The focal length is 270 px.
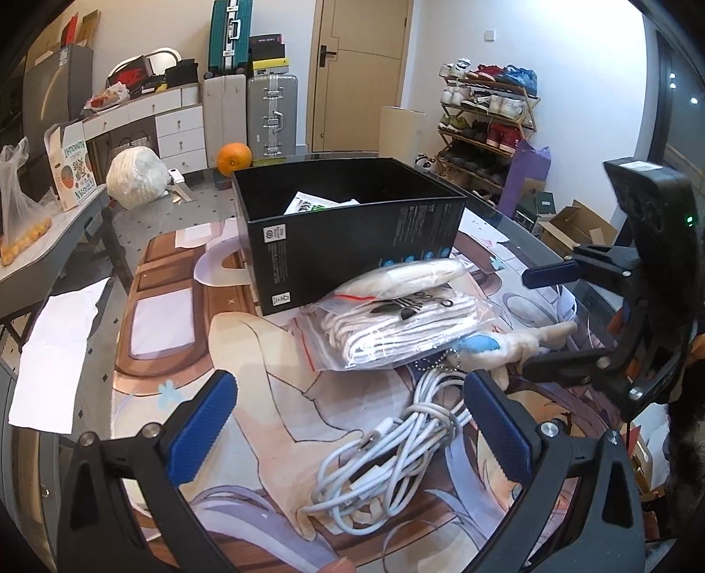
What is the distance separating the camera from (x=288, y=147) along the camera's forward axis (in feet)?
5.58

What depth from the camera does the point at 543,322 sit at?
20.6 centimetres

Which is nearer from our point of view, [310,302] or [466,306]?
[466,306]

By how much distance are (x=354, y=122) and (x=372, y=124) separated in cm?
19.4

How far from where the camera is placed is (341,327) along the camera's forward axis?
141 millimetres

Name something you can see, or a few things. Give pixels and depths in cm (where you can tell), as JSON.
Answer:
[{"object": "black box", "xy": [353, 238], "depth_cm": 17.8}, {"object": "white plush toy", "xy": [507, 348], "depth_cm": 14.0}, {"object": "coiled white cable", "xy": [397, 445]}, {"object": "white pouch", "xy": [410, 273], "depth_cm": 16.8}, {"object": "glass table", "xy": [146, 221]}]

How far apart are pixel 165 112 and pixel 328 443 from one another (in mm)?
2018

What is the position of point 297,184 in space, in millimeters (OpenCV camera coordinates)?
(-53, -108, 249)

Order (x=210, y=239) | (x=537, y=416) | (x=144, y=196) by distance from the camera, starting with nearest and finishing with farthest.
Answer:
(x=537, y=416), (x=210, y=239), (x=144, y=196)

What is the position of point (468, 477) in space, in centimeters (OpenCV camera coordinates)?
(6.3, 9.9, 11.1)

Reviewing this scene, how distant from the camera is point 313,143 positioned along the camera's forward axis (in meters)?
2.21

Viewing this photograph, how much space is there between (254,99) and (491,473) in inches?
78.62

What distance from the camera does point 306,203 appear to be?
237 millimetres

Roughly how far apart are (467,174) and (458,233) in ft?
5.48

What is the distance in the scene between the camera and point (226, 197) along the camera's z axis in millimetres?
348

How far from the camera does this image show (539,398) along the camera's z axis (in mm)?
147

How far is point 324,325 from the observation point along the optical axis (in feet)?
0.49

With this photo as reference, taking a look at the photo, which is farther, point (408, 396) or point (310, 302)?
point (310, 302)
